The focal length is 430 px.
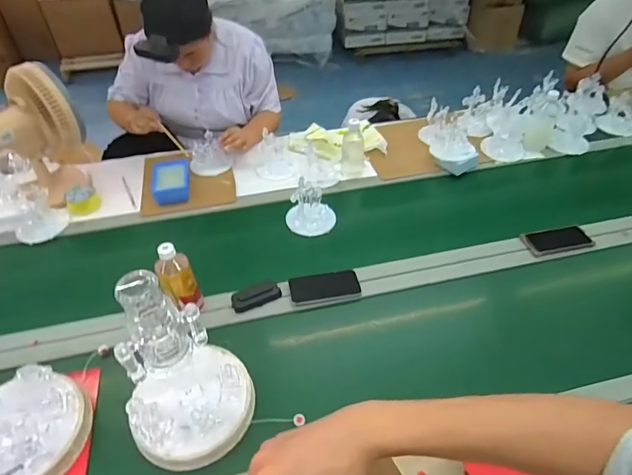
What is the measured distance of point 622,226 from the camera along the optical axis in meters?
1.181

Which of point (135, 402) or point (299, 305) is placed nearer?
point (135, 402)

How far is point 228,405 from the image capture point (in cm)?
73.1

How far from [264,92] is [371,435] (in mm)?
1318

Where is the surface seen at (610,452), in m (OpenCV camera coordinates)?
(0.214, 0.156, 0.309)

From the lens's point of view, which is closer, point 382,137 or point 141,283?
point 141,283

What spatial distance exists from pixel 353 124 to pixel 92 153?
3.980 ft

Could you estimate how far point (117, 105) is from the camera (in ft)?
4.553

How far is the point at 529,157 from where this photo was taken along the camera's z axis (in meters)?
1.378

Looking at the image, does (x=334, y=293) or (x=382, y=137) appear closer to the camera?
(x=334, y=293)

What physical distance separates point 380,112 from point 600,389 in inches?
53.02

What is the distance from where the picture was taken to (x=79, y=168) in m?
1.335

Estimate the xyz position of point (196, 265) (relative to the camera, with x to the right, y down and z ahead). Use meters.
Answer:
(-0.459, 0.109, 1.637)

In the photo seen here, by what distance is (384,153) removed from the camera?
4.433 feet

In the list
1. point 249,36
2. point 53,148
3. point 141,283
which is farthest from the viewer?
point 249,36

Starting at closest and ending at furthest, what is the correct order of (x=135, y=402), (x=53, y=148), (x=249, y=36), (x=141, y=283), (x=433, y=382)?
(x=141, y=283) < (x=135, y=402) < (x=433, y=382) < (x=53, y=148) < (x=249, y=36)

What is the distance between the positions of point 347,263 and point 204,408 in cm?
93.3

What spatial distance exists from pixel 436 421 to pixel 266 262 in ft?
4.300

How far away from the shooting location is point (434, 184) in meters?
1.371

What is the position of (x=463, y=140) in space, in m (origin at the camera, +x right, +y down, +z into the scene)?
(0.439, -0.290, 1.270)

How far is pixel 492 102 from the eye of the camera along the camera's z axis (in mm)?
1490

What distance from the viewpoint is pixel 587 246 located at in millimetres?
1046

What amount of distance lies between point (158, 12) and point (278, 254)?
85.1 cm
